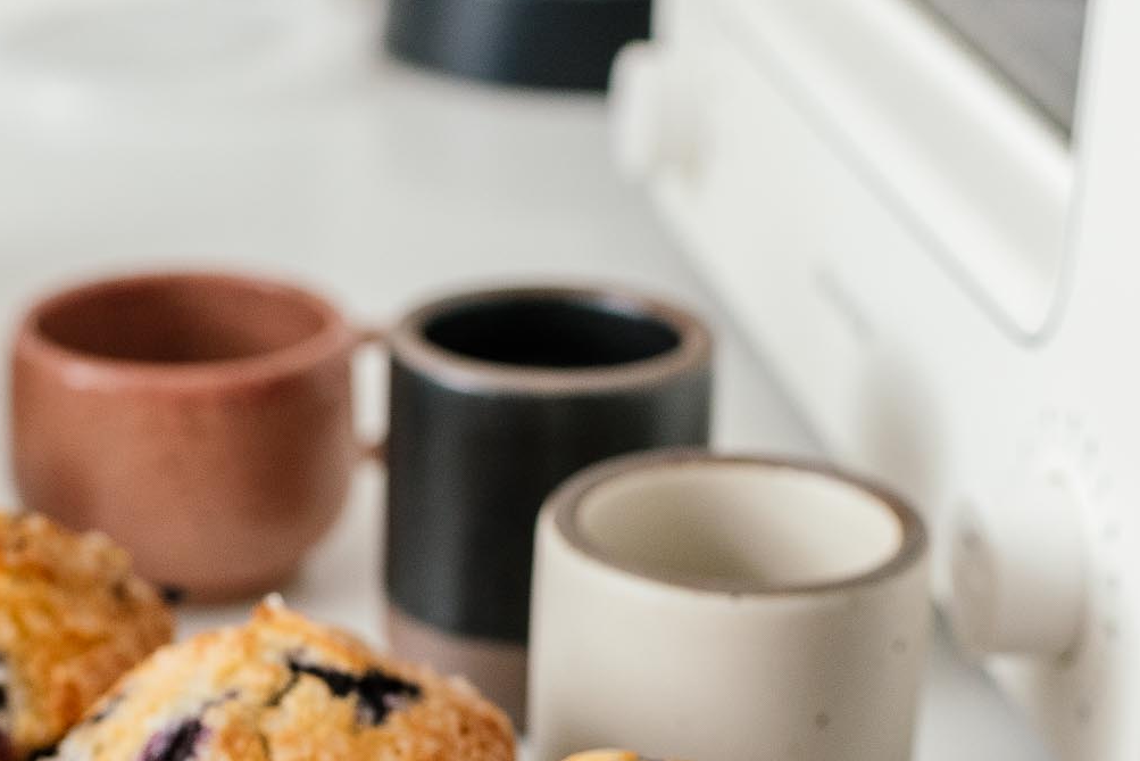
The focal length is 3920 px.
1. More than 0.098 m wide: is that true of the black ceramic cup seen at (x=515, y=449)? Write 1 for yes and 0 for no.
0
2. How far away does the black ceramic cup seen at (x=515, y=449) sit from the point where this was shot (metres)? Tell me briefly.
Around 0.747 m.
